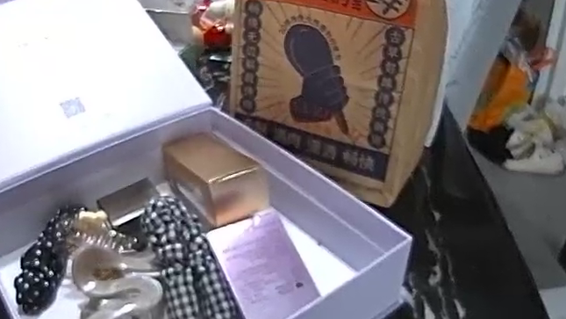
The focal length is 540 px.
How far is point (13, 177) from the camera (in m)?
0.354
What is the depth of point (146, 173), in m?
0.433
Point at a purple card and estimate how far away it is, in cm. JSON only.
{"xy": [262, 266], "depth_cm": 33.2}
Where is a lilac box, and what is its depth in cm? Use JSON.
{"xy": [58, 91], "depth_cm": 40.3}
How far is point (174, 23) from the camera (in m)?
0.508
